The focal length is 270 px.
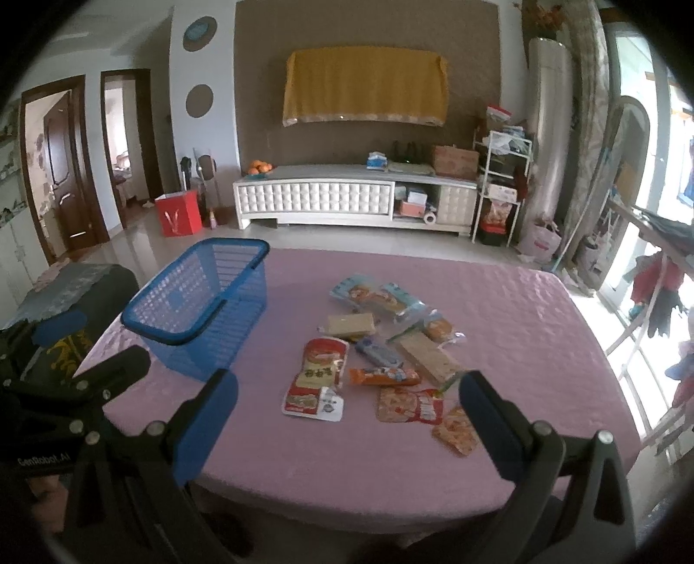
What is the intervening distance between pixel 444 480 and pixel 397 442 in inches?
3.21

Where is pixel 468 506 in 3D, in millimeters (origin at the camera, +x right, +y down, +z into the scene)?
(143, 253, 215)

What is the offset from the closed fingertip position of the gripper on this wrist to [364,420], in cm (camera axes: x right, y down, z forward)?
(2.0, 13.2, 19.8)

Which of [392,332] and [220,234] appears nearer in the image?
[392,332]

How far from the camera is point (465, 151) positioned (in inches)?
56.78

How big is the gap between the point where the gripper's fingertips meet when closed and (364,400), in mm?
250

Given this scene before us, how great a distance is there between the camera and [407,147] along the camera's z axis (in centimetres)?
169.0

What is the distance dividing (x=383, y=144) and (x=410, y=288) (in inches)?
62.32

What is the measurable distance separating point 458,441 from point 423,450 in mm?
49

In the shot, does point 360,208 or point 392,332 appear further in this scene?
point 360,208

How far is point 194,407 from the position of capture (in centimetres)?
7.5

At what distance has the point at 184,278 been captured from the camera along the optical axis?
44.1 centimetres

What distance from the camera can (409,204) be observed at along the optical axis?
168.5 cm

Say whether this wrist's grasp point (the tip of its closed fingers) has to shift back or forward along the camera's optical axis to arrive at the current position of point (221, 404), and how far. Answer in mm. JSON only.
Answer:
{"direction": "back", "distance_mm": 41}

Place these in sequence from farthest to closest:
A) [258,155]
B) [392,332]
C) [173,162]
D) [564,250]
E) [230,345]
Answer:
[173,162]
[258,155]
[564,250]
[392,332]
[230,345]

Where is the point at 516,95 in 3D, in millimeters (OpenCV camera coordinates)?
(1249, -1474, 1252)

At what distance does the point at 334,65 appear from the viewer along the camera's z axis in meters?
1.315

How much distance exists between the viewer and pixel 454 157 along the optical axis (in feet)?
4.858

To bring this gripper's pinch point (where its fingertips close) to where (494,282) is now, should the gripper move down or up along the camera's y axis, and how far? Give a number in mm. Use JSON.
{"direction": "up", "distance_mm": 65}

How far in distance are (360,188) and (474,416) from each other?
171.8cm

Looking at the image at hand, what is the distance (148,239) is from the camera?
1878 mm

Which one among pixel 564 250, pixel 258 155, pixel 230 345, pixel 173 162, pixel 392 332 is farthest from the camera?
pixel 173 162

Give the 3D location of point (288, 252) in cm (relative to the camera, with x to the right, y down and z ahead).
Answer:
(-15.8, -11.0, 68.1)

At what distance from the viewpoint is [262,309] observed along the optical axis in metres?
0.487

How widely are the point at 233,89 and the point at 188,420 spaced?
2.295 m

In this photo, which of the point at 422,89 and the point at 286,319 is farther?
the point at 422,89

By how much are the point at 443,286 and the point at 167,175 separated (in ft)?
11.623
